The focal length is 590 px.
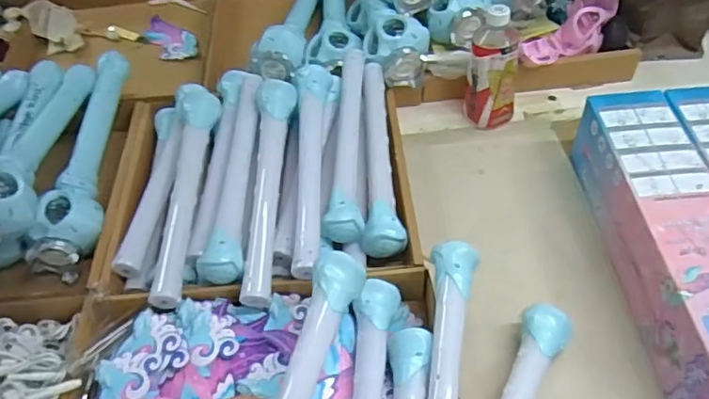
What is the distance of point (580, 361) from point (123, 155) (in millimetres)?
648

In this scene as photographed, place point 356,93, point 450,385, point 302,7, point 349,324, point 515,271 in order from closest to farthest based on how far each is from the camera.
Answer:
point 450,385 < point 349,324 < point 515,271 < point 356,93 < point 302,7

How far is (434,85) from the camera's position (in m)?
0.904

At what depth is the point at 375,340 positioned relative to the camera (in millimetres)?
613

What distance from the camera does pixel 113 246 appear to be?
28.02 inches

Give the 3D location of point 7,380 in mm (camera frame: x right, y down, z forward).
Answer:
(-357, 186, 603)

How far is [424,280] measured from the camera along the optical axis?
2.210 feet

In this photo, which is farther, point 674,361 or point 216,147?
point 216,147

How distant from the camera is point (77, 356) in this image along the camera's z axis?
61.5 centimetres

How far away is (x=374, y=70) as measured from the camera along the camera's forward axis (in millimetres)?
857

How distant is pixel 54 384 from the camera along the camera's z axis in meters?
0.602

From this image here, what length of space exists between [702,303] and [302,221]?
0.417 meters

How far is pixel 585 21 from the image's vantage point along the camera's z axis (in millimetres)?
901

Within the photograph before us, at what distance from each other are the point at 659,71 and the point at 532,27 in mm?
208

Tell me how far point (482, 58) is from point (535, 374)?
0.432 meters

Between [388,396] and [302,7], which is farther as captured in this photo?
[302,7]

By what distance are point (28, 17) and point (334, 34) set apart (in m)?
0.584

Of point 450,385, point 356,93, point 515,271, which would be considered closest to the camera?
point 450,385

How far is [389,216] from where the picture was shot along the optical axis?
720mm

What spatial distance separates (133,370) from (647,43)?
902mm

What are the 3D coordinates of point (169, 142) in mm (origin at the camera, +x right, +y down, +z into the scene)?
(-255, -78, 808)

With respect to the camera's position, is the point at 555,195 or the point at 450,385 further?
the point at 555,195

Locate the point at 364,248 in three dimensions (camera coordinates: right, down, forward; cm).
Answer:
(1.2, 6.0, 71.8)
